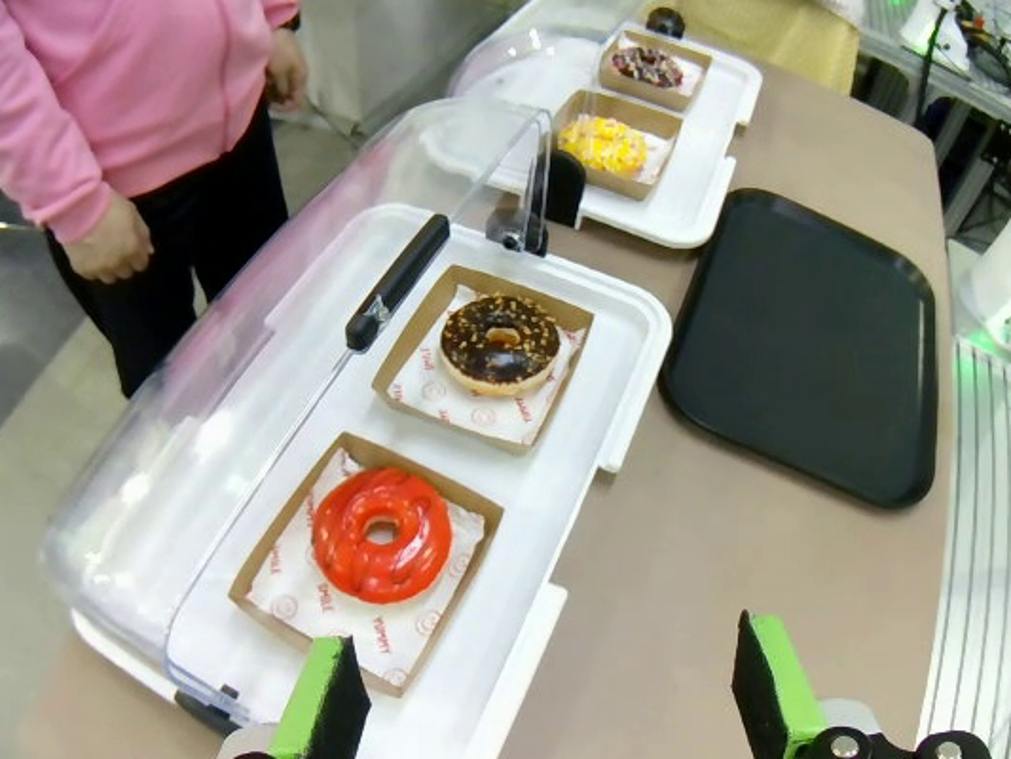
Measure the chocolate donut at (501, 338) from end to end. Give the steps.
Real size ≈ 9.2 cm
Edge pixels: (440, 340), (558, 349)
Apparent size = √((558 - 440)² + (349 - 340)²) = 118 px
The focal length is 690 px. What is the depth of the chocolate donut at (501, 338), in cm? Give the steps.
Distance = focal length × real size / apparent size = 690 × 9.2 / 118 = 53.8 cm
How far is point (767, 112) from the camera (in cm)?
81.6
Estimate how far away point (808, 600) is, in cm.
46.7
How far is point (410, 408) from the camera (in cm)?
50.4
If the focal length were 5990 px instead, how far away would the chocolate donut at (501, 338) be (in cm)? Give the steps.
Distance = focal length × real size / apparent size = 5990 × 9.2 / 118 = 467.0 cm
